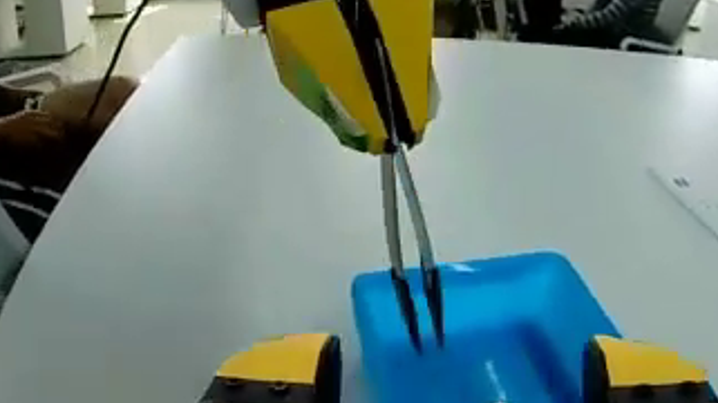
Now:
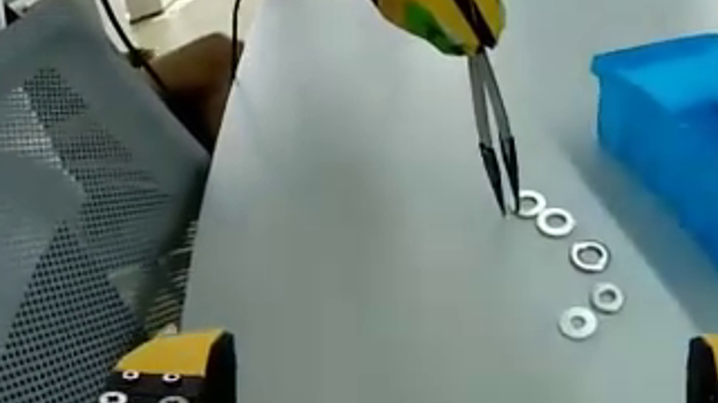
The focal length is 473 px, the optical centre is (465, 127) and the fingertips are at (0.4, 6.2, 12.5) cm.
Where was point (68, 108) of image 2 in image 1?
out of view
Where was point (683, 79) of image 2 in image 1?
[493, 299]
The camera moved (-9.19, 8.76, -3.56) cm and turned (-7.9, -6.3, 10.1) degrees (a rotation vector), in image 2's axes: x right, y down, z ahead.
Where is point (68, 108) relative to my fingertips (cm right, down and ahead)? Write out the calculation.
In image 1: out of view, so can't triangulate
Estimated depth ≈ 20.8 cm
Right of the camera ≈ -23.7 cm
Down from the camera ≈ -1.1 cm
Offset = (right, down, depth) - fingertips = (-23.7, -1.1, 20.8) - (0.4, 6.2, 12.5) = (-24.1, -7.3, 8.3) cm
Between the fingers? no
